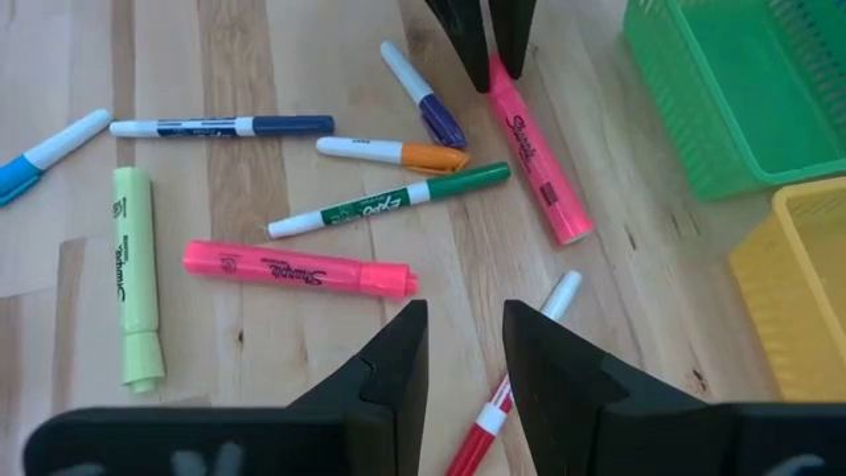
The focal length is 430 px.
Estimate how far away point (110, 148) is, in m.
0.262
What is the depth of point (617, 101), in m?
0.258
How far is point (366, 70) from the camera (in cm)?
27.1
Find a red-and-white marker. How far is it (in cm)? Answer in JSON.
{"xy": [489, 422], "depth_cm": 19.8}
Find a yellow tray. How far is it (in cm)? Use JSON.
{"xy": [788, 259], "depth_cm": 17.4}
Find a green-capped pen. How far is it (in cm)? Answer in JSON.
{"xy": [439, 187], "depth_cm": 23.5}
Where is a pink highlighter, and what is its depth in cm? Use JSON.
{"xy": [216, 259], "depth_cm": 22.1}
